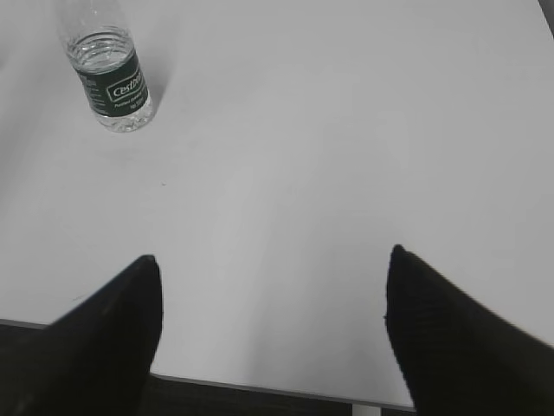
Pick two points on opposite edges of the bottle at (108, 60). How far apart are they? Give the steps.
True size ≈ 5.3 cm
Edge pixels: (76, 71), (136, 51)
Size in pixels = sqrt((136 - 76)^2 + (71 - 51)^2) = 63 px
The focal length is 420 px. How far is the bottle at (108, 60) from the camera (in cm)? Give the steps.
Distance from the camera = focal length * true size / size in pixels = 420 * 5.3 / 63 = 35.3 cm
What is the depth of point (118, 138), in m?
0.426
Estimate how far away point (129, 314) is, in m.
0.096
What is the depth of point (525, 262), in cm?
35.5
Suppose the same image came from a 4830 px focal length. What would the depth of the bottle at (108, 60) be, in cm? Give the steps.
Distance from the camera = focal length * true size / size in pixels = 4830 * 5.3 / 63 = 406.3 cm
